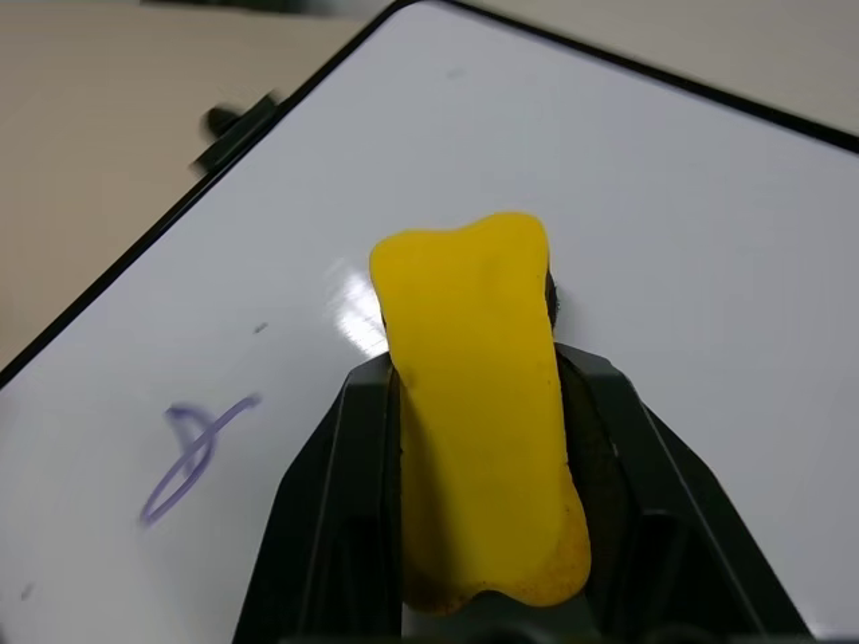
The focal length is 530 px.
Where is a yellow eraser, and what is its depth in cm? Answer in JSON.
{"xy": [493, 517], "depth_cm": 7.8}
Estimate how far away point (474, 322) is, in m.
0.092
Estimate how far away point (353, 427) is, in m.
0.073
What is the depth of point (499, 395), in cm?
8.5
